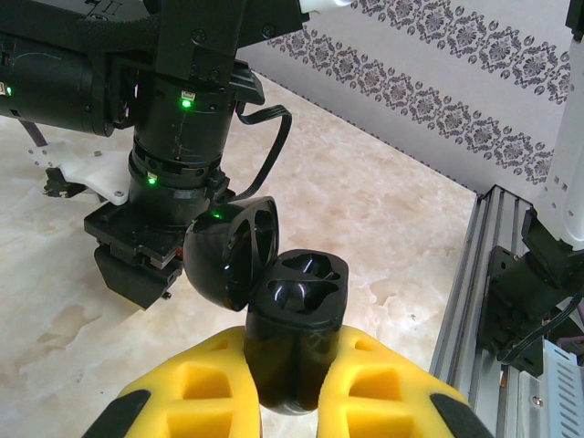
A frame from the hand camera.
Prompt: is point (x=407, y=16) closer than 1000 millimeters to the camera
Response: yes

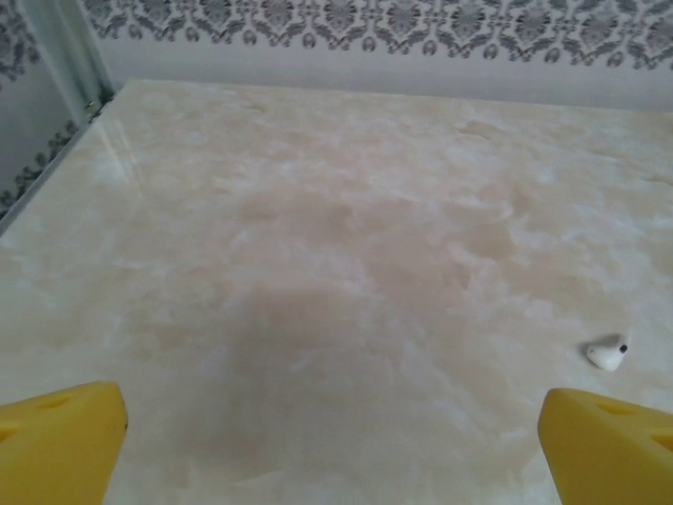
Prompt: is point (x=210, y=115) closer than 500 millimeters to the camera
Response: yes

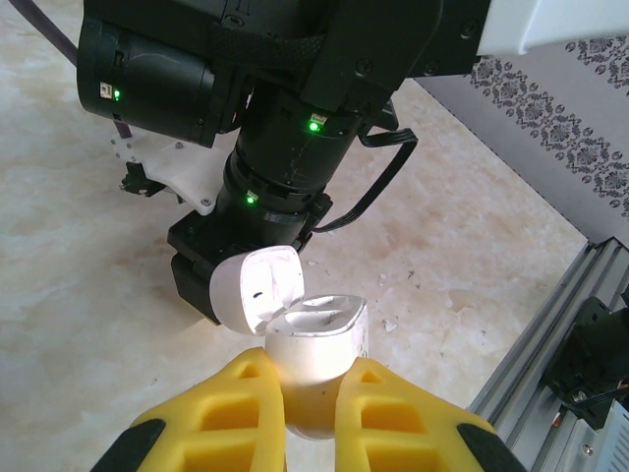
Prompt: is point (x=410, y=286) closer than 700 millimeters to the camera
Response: yes

